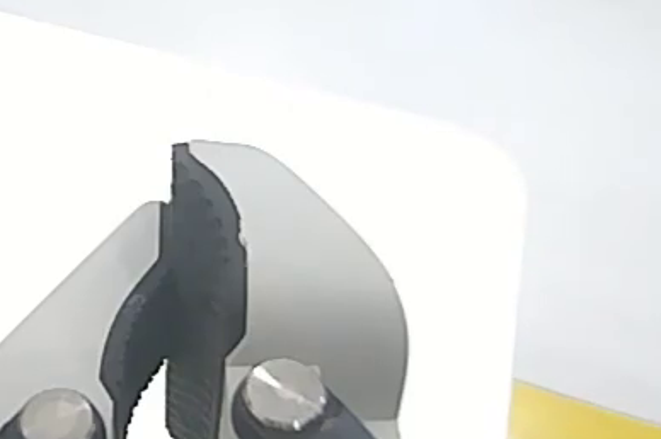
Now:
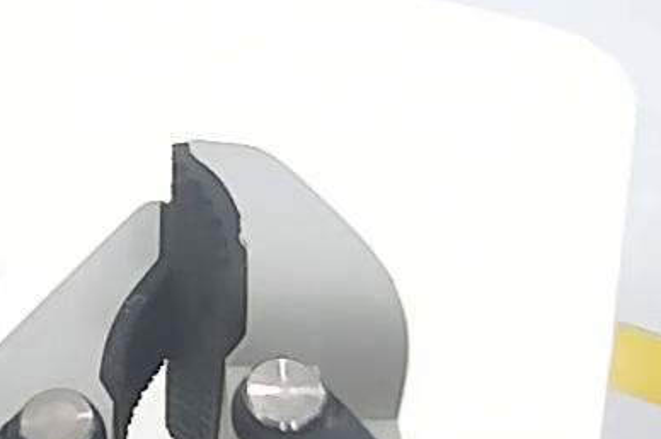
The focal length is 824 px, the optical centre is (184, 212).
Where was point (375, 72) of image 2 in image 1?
[294, 166]
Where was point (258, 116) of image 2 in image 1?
hidden
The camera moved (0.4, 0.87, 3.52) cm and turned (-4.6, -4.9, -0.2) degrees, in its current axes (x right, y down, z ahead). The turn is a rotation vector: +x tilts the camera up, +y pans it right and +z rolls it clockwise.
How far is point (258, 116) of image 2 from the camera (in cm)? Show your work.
Match in image 1: hidden, so can't triangulate
Depth by eye ≈ 38.2 cm
